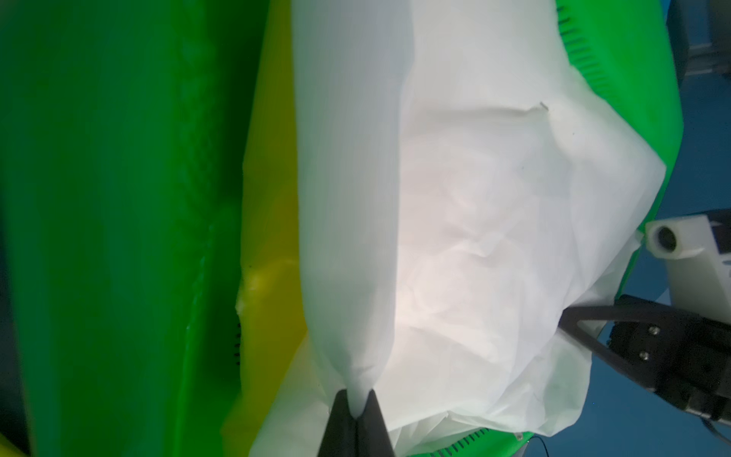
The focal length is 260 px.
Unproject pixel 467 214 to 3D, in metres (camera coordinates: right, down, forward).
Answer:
(0.043, -0.007, 0.105)

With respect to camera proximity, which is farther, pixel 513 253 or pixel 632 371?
pixel 632 371

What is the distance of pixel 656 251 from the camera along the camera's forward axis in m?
0.184

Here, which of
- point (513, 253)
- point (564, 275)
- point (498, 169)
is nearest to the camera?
point (498, 169)

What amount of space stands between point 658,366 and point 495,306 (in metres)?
0.172

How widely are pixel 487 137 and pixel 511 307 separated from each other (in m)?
0.090

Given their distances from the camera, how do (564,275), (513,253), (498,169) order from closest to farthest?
(498,169), (513,253), (564,275)

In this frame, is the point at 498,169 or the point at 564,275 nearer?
the point at 498,169

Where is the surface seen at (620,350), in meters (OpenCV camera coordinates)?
(0.202, 0.086, 0.199)

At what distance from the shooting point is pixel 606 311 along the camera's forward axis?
0.621 feet

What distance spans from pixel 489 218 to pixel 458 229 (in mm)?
18

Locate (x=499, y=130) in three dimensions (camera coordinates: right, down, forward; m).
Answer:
(0.054, -0.038, 0.102)

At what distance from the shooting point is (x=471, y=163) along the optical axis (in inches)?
3.89

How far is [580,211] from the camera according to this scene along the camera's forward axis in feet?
0.514

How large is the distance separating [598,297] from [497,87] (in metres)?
0.207

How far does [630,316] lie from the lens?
18.5 cm

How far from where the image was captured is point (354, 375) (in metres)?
0.086

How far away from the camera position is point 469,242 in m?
0.111

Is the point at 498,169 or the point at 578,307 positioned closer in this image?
the point at 498,169

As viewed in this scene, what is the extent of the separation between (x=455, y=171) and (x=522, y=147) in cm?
3.8

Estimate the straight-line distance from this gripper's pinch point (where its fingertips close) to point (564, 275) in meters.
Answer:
0.160

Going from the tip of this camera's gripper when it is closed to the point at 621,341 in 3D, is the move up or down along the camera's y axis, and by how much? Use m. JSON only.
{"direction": "down", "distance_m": 0.028}

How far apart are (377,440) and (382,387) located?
2.30 inches

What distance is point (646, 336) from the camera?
7.41 inches

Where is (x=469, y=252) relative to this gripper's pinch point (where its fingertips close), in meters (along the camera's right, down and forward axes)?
(0.047, -0.042, 0.018)

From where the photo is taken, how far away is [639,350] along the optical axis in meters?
0.192
